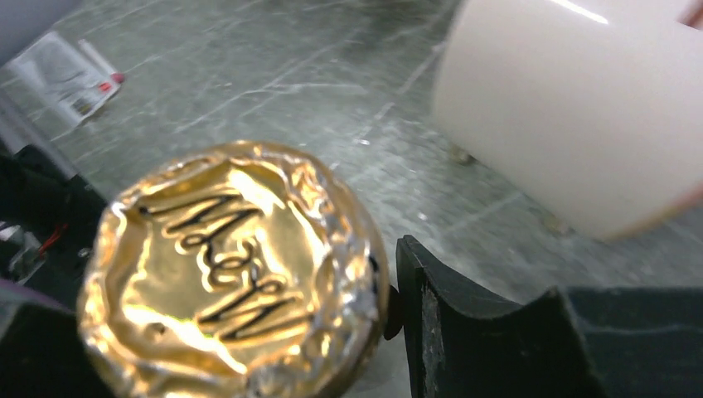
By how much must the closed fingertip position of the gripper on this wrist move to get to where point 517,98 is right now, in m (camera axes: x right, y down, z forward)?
(0.108, -0.082, 0.079)

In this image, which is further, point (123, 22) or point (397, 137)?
point (123, 22)

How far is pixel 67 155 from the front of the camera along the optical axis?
18.35 inches

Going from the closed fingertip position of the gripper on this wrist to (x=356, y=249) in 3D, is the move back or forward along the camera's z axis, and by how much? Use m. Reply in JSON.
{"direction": "back", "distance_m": 0.071}

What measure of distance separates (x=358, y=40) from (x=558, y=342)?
1.635ft

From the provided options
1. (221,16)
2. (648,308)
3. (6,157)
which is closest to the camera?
(648,308)

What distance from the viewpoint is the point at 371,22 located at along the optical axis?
0.49 meters

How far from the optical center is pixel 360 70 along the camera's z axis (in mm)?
465

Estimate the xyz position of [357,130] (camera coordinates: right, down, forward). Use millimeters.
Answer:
(0, -81, 436)

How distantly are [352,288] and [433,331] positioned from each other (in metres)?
0.02

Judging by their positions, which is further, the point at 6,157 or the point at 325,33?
the point at 325,33

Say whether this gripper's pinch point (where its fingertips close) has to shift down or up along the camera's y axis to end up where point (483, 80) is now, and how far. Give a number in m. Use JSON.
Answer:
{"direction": "up", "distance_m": 0.096}

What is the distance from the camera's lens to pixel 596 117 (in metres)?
0.20

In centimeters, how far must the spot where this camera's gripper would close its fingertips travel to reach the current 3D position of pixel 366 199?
25.8

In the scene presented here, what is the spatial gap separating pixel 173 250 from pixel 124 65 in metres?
0.56

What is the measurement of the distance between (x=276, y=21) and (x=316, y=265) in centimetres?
51.4

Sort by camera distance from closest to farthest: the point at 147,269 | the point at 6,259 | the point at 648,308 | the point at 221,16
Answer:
the point at 648,308 < the point at 147,269 < the point at 6,259 < the point at 221,16

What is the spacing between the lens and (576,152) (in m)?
0.22

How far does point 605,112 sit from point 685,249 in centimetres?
26.9

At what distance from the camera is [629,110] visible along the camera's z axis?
190 millimetres

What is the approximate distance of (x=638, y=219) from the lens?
8.75 inches

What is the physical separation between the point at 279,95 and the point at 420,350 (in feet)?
1.38

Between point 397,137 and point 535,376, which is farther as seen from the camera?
point 397,137

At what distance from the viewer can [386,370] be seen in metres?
0.35

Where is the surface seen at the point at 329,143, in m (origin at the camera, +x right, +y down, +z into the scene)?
(-0.034, -0.064, 0.434)

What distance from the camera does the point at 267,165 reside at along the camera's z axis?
0.277 ft

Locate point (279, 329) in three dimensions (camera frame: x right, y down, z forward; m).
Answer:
(-0.015, 0.026, 0.069)
